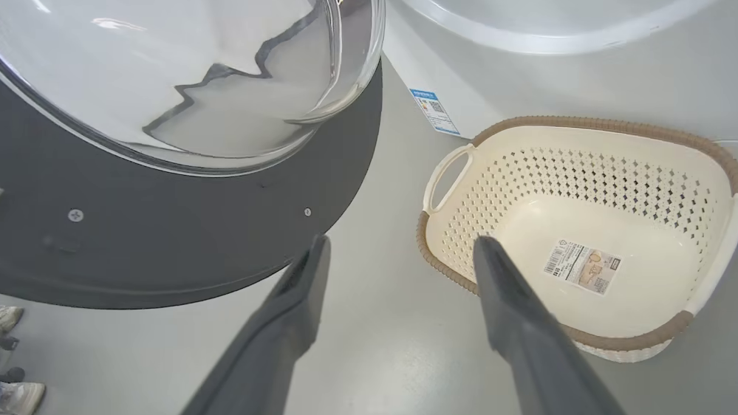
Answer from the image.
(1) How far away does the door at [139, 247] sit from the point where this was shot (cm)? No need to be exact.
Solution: 22 cm.
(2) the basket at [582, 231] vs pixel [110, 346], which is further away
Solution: Pixel [110, 346].
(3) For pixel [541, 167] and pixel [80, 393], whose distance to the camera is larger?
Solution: Pixel [80, 393].
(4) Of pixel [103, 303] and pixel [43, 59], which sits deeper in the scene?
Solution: Pixel [103, 303].
